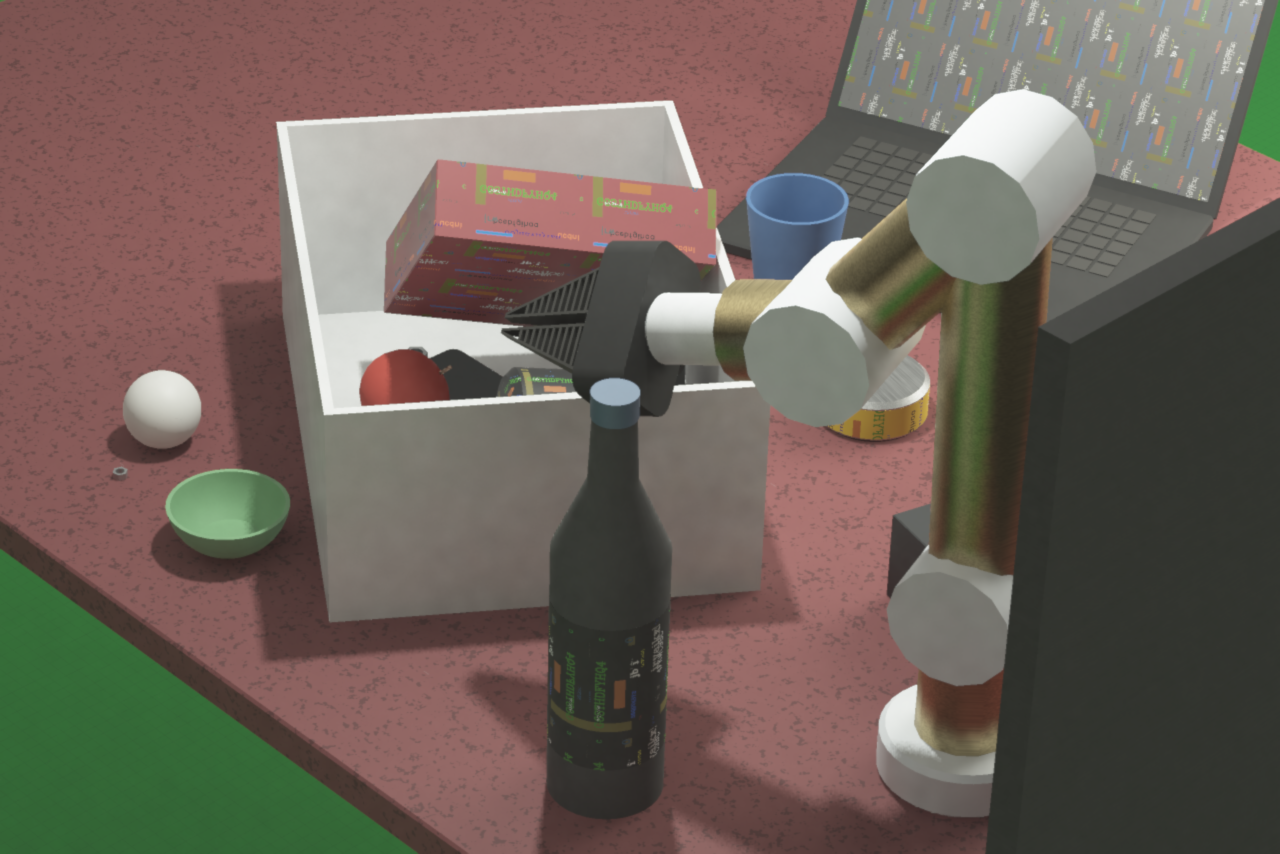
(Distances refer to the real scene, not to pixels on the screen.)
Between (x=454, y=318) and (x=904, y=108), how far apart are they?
555 millimetres

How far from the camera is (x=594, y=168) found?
282.3cm

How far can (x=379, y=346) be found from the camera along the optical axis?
9.251 feet

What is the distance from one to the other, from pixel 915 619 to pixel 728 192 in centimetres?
79.4

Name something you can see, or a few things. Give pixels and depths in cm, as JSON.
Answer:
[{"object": "bowl", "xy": [228, 512], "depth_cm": 262.4}, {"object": "box", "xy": [526, 236], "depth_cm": 256.3}]

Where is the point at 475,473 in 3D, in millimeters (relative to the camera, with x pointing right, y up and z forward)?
(-110, -31, 2482)

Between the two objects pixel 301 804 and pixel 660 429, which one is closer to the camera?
pixel 660 429

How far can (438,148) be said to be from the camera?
2791mm

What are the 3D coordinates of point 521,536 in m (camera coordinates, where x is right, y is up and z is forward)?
(-0.081, -0.074, 2.517)

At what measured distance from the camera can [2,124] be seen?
3.099 meters

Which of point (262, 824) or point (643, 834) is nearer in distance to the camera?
point (643, 834)

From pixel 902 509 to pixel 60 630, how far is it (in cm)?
152.0

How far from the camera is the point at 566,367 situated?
2.359m

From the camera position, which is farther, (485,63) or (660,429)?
(485,63)

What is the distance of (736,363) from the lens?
7.483 feet

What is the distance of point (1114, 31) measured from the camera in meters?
3.035

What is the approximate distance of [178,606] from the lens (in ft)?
8.338

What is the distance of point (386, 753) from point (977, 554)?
1.370 ft
